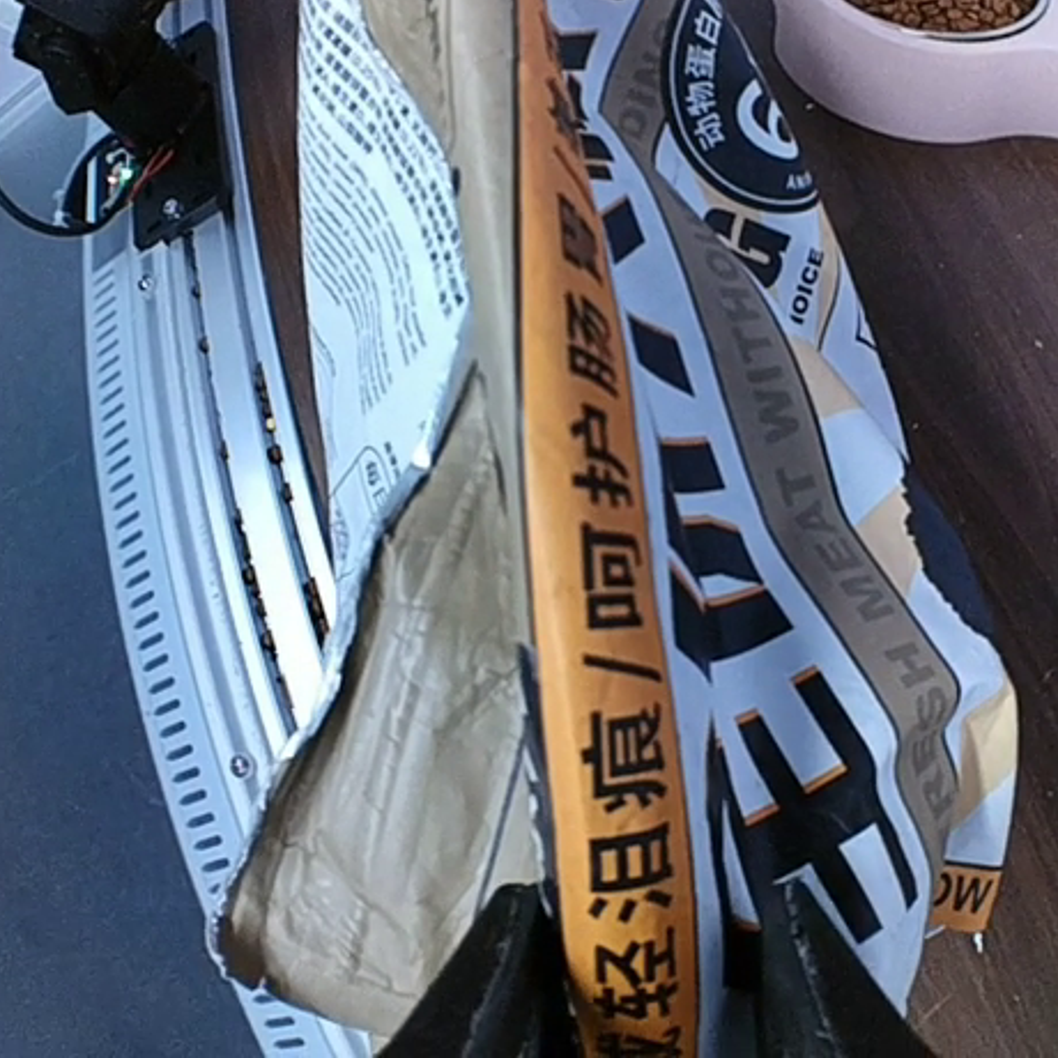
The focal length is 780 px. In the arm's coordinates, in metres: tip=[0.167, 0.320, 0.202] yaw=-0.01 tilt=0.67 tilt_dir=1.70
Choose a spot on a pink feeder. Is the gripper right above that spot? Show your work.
Pink feeder: pixel (1045, 58)
Spot straight below the gripper: (653, 918)
Offset right in the image ≈ 0.172 m
Offset up in the image ≈ 0.297 m
Image right, in the arm's axes = (cos(yaw), sin(yaw)) = (cos(-0.01), sin(-0.01)) = (1.000, -0.010)
Image up, in the arm's axes = (-sin(yaw), cos(yaw)) = (0.010, 1.000)
Move = offset right × image right + offset up × image up = 0.172 × (1.000, -0.010) + 0.297 × (0.010, 1.000) = (0.175, 0.295) m
Goal = tip + move = (0.167, 0.320) + (0.175, 0.295) = (0.342, 0.615) m
Distance to move = √(0.175² + 0.295²) = 0.343 m
Lined up (within 0.02 m)? 0.343 ≥ 0.02, so no
